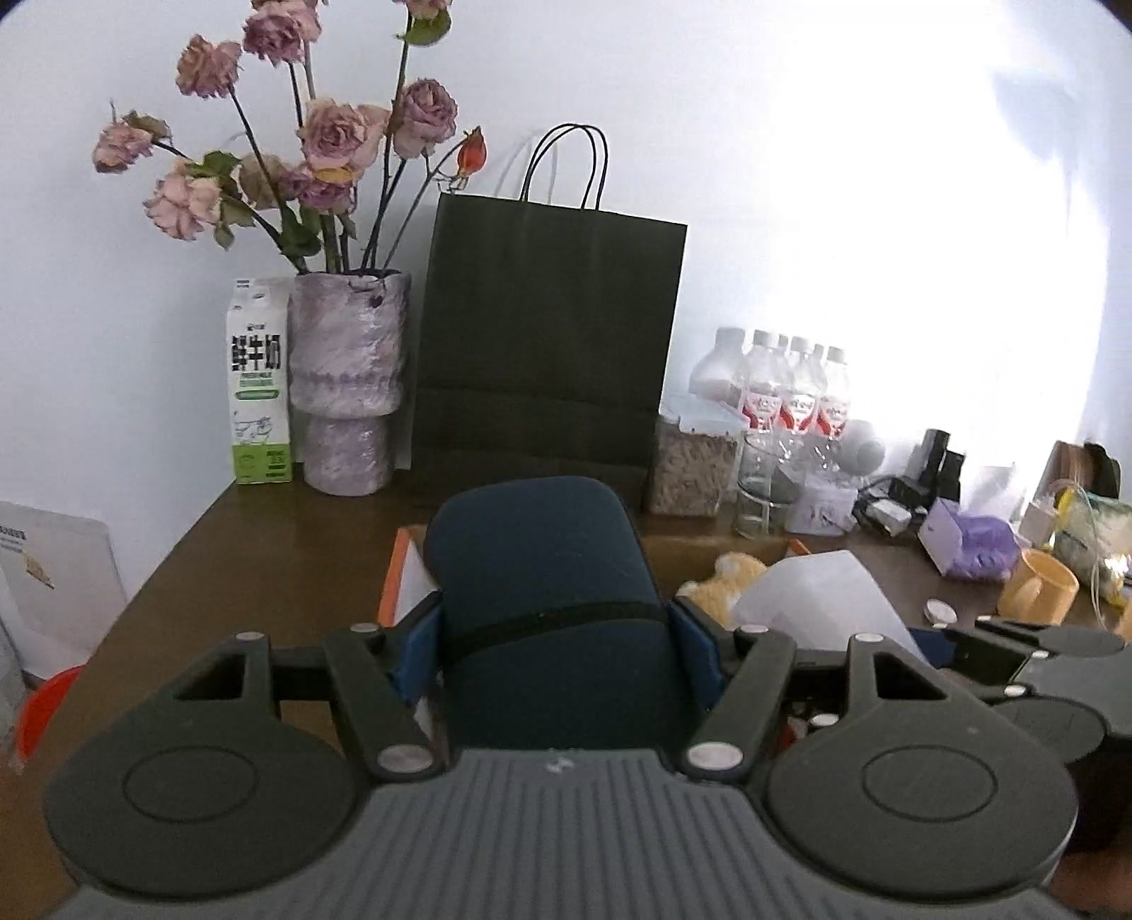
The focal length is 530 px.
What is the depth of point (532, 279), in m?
0.50
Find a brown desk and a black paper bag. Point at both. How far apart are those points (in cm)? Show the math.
Brown desk: pixel (234, 567), depth ~ 40.4 cm
Black paper bag: pixel (552, 340), depth ~ 52.1 cm
Difference in the image plane ~ 35.8 cm
Depth difference = 52.1 - 40.4 = 11.7 cm
Total distance = sqrt(difference in the image plane**2 + depth difference**2) = sqrt(35.8**2 + 11.7**2) = 37.7 cm
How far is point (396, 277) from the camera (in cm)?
49.3
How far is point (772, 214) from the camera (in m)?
0.59
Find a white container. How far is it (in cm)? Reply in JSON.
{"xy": [814, 588], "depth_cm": 18.3}
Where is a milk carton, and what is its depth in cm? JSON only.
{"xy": [259, 383], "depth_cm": 50.9}
